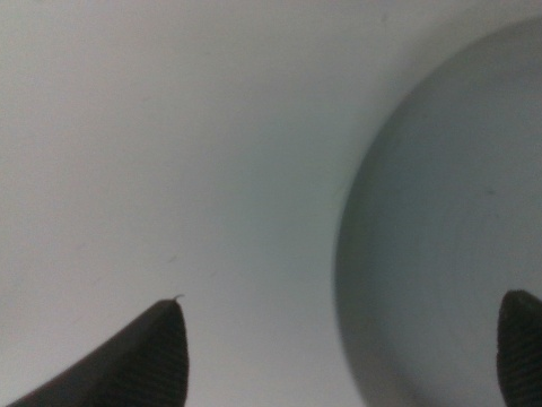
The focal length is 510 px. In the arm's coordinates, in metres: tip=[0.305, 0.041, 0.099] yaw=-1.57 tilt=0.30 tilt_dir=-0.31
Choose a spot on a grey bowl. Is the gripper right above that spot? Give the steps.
Grey bowl: at (527, 192)
Where the gripper would land: (317, 269)
Offset right in the picture ≈ 0.080 m
Offset up in the picture ≈ 0.027 m
Picture right, in the arm's axes = (cos(yaw), sin(yaw)) = (cos(-1.57), sin(-1.57)) = (0.001, -1.000)
Picture up, in the arm's axes = (-sin(yaw), cos(yaw)) = (1.000, 0.001)
Move = offset right × picture right + offset up × picture up = 0.080 × (0.001, -1.000) + 0.027 × (1.000, 0.001) = (0.027, -0.080) m
Target = tip + move = (0.305, 0.041) + (0.027, -0.080) = (0.332, -0.039) m
Length of the move = √(0.027² + (-0.080)²) = 0.084 m
Lined up (within 0.02 m)? 0.084 ≥ 0.02, so no
